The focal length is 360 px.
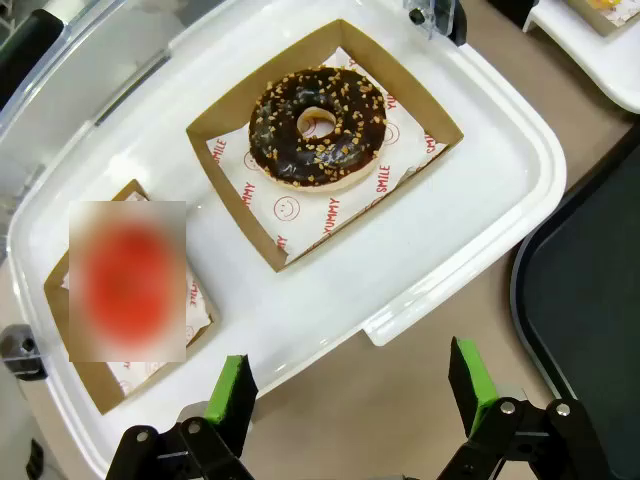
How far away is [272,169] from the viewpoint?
0.731ft

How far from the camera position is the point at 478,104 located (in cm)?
22.4

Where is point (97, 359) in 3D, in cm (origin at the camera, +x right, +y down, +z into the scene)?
(-19.0, 9.8, 25.9)

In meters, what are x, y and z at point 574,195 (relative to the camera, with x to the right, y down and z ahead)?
(0.177, -0.035, 0.207)

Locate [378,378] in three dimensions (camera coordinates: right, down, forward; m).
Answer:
(0.039, 0.088, 0.227)

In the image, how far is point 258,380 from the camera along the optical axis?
23.7cm

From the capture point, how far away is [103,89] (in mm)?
261

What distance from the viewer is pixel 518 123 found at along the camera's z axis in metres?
0.209

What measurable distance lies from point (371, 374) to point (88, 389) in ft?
0.746

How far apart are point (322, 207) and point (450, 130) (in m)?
0.098

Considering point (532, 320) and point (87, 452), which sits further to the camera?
point (87, 452)

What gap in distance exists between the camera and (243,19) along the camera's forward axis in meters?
0.281

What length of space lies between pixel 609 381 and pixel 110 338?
38.1 cm

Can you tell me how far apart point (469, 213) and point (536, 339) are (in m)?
0.097

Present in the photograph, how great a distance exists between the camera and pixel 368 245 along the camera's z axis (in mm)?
235

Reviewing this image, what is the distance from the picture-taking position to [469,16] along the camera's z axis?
24.8cm

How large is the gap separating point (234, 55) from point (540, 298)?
30.8 centimetres

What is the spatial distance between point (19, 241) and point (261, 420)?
321 millimetres

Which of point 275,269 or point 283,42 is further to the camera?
point 283,42

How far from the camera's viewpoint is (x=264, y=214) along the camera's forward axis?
0.249 m
